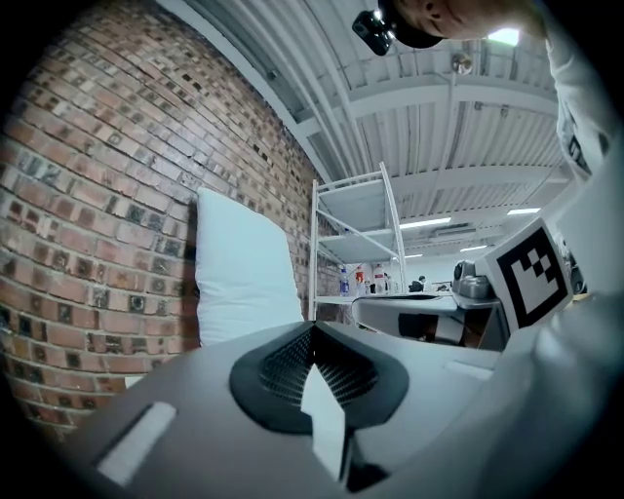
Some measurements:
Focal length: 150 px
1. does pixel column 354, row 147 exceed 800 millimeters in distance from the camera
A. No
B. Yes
B.
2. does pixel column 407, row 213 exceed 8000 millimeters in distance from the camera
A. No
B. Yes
A.
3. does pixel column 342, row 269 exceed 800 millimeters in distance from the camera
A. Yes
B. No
A.
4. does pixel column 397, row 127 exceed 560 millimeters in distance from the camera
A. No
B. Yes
B.
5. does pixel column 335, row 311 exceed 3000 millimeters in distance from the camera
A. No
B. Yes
A.
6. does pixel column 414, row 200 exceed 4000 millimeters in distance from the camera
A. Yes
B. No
B.
